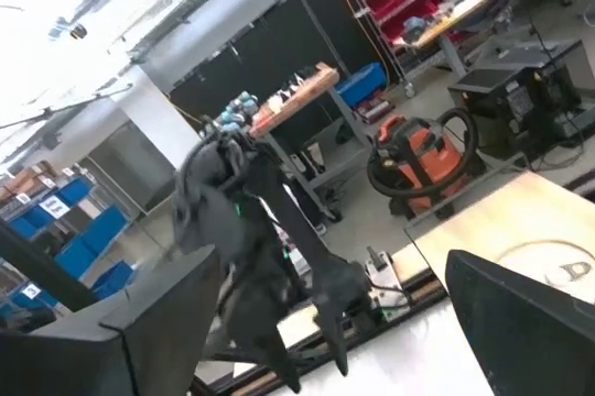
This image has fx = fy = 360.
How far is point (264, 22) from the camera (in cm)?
440.5
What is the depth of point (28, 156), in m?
4.212
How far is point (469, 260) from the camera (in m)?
0.095
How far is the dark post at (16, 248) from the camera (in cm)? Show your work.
Real size ≈ 4.1 cm
Edges: (7, 261), (25, 239)
Size in pixels = √((25 − 7)² + (261 − 239)²) = 28 px
Distance from the camera = focal length × real size / size in pixels = 360 × 4.1 / 28 = 52.7 cm
